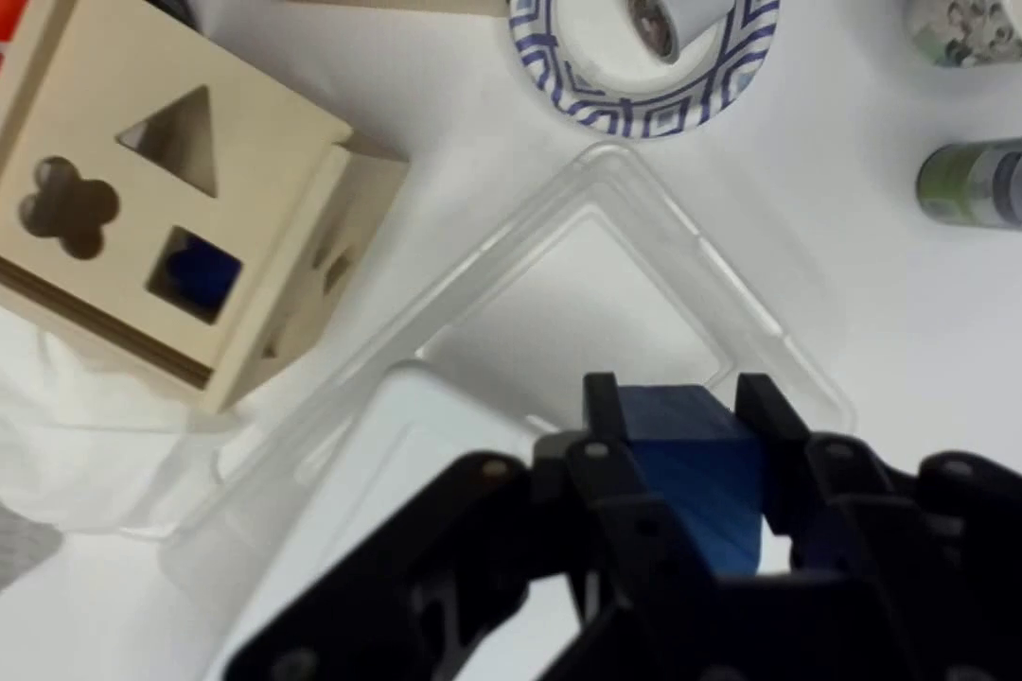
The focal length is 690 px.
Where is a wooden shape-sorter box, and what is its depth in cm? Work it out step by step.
Location: (170, 200)
Endpoints: (80, 346), (234, 58)
Span in the image = sqrt((234 - 80)^2 + (346 - 58)^2) = 327 px
Physical span ≈ 14.8 cm
Depth = focal length * physical span / span in the image = 690 * 14.8 / 327 = 31.2 cm
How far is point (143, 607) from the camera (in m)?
0.504
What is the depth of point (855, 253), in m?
0.453
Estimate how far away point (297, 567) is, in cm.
35.0
